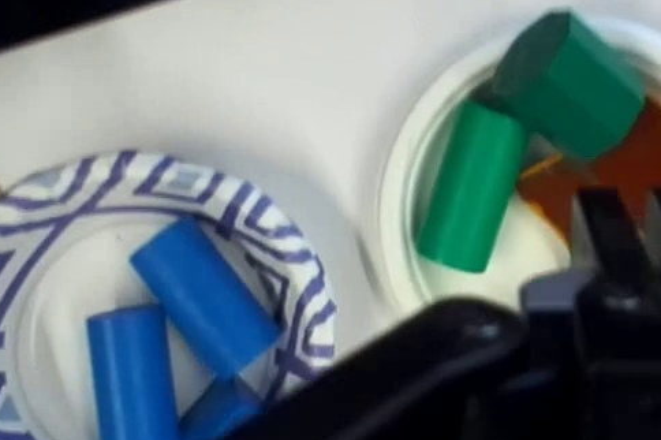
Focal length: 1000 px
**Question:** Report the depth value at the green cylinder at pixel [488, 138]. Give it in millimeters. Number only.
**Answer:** 372

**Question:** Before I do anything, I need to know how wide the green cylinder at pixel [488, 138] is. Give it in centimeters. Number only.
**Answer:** 2.8

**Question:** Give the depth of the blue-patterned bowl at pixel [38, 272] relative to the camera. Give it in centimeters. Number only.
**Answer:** 39.1

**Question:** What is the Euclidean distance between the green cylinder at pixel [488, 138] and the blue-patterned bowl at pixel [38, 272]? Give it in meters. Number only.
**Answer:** 0.183

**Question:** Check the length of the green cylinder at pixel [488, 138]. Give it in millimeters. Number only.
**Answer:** 60

